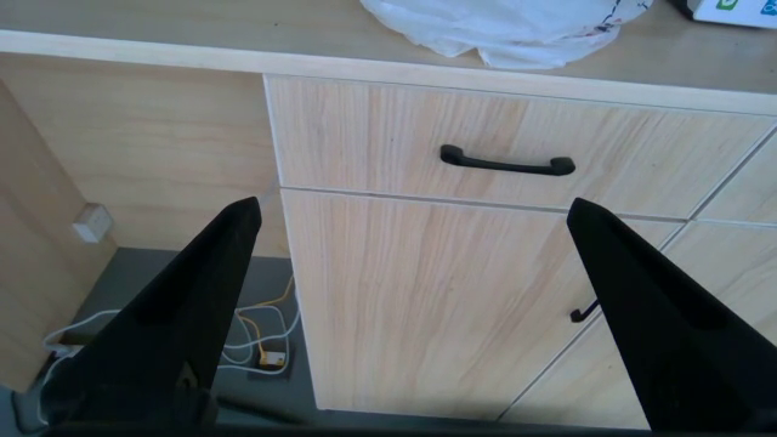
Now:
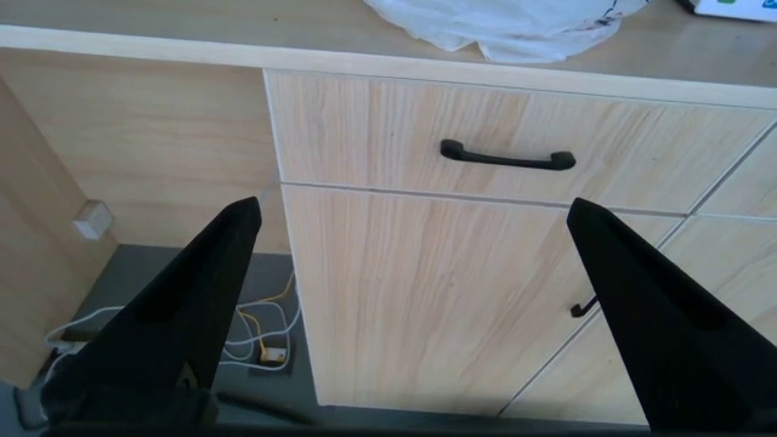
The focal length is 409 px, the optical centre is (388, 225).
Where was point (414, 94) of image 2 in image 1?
[414, 99]
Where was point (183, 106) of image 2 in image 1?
[183, 109]
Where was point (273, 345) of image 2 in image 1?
[272, 349]
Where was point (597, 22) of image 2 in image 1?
[597, 28]
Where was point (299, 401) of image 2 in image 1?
[297, 405]
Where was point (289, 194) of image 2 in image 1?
[288, 199]
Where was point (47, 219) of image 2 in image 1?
[46, 222]
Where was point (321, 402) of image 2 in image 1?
[320, 406]
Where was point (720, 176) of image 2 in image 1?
[719, 182]
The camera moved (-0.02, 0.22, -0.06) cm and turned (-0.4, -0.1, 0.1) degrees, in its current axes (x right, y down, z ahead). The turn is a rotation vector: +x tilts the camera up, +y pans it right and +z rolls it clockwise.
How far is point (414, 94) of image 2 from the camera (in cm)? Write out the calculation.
Match in image 1: (414, 99)
Lens distortion: small
Corrected for the turn = (414, 99) rotated by (0.4, 0.1, -0.1) degrees = (415, 96)
Disparity in y = 96 - 94 = 2 px, too small to triangulate
Depth: about 34.1 cm
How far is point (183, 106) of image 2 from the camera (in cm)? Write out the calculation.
Match in image 1: (183, 109)
Lens distortion: small
Corrected for the turn = (183, 109) rotated by (0.4, 0.1, -0.1) degrees = (183, 106)
Disparity in x = 183 - 183 = 0 px, too small to triangulate
Depth: about 92.3 cm
